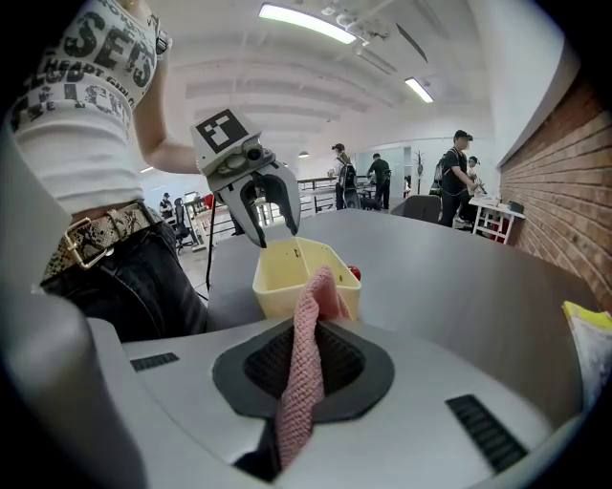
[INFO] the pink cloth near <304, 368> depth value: 0.071 metres
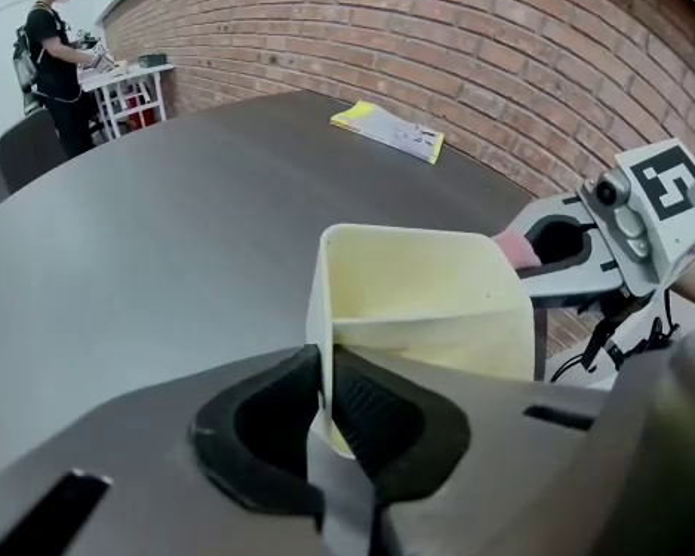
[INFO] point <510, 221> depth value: 0.381 metres
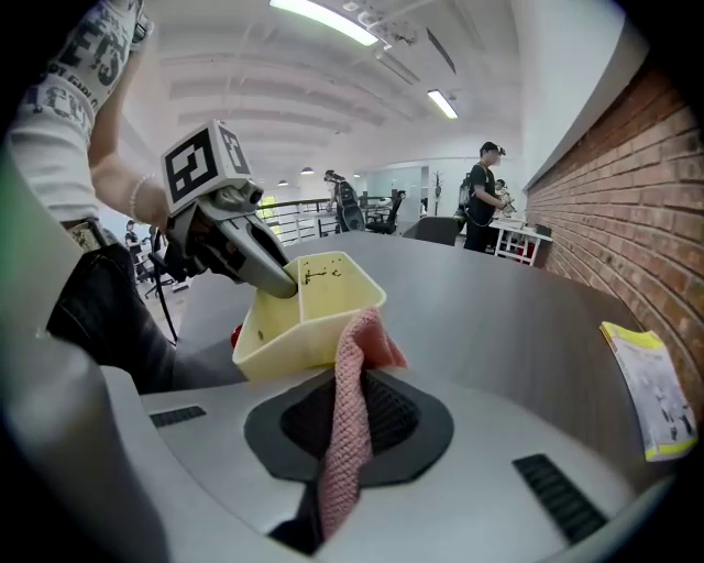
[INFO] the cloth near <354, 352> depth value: 0.094 metres
